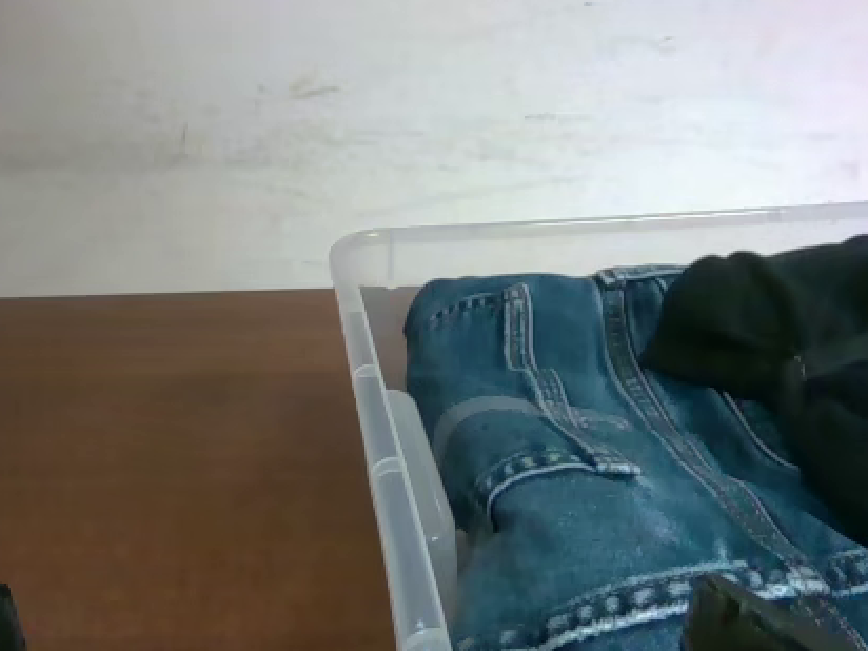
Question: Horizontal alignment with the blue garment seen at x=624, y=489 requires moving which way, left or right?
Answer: right

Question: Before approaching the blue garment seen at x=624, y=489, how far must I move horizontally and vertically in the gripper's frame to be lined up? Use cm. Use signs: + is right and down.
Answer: 8.2, 5.1

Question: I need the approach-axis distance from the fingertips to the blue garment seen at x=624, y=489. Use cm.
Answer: 10.1

